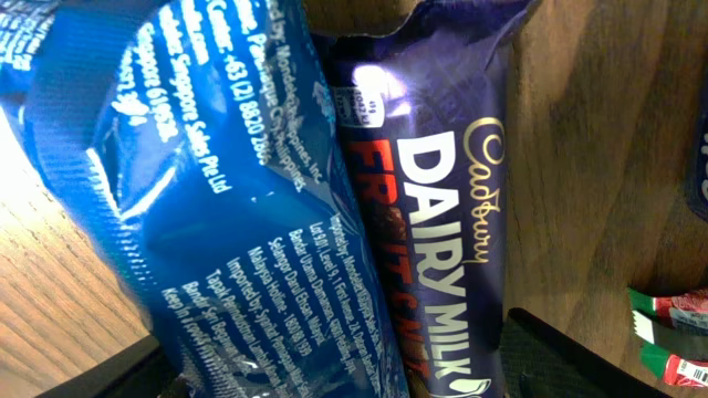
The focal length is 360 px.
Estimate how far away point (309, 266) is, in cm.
6.1
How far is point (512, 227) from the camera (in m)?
0.096
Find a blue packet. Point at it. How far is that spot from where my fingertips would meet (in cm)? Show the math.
Where the fingertips would meet: at (353, 326), depth: about 9.5 cm
Blue packet: at (166, 101), depth: about 4.5 cm
Ahead = object depth - fingertip depth = 4.5 - 9.5 = -5.0 cm
Right of the fingertips: about -2.3 cm
Down from the fingertips: about -4.6 cm
Total distance = sqrt(ahead^2 + right^2 + down^2) = sqrt((-5.0)^2 + (-2.3)^2 + (-4.6)^2) = 7.2 cm
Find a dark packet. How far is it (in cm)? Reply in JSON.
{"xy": [416, 79], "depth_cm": 6.0}
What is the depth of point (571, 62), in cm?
7.4
